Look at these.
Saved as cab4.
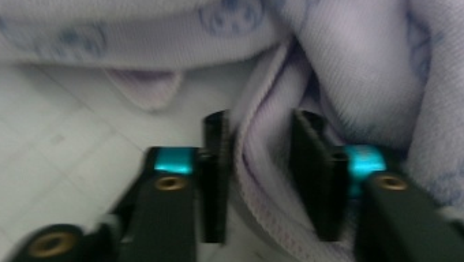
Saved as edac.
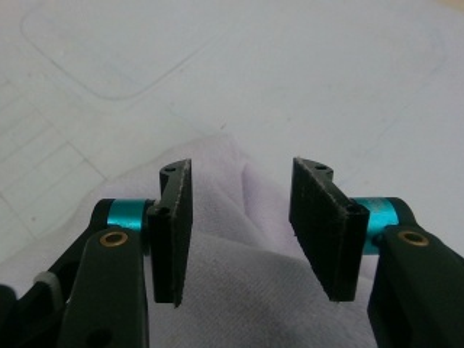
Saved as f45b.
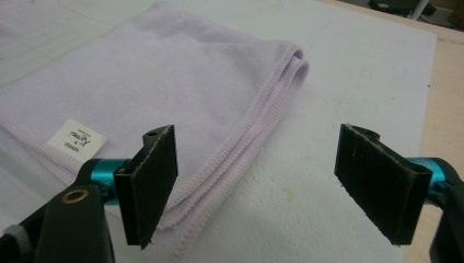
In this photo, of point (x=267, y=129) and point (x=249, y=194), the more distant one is point (x=267, y=129).
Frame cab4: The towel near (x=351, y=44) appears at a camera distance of 80 mm.
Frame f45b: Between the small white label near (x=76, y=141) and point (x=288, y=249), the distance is 165 mm.
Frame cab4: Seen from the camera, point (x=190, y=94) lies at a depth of 124 mm.
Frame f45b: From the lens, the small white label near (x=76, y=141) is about 176 mm away.
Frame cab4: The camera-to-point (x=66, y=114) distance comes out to 117 mm.
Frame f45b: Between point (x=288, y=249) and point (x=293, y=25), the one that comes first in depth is point (x=288, y=249).
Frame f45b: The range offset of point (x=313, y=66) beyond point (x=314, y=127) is 54 mm.
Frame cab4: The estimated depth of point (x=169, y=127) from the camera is 116 mm.
